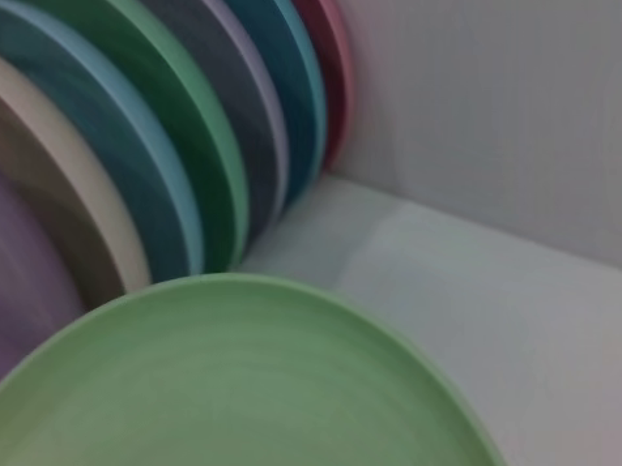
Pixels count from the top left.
Operator: From where this photo was taken, how far away is the spot at [531, 384]?
Robot: 430mm.
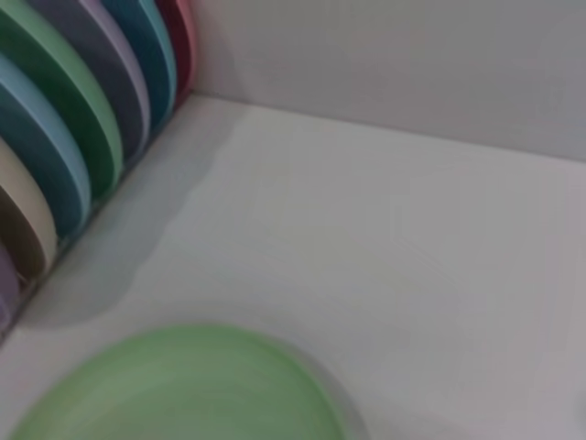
Operator: From where this photo was taken, how far away is the spot at [403, 229]?
Robot: 407mm.
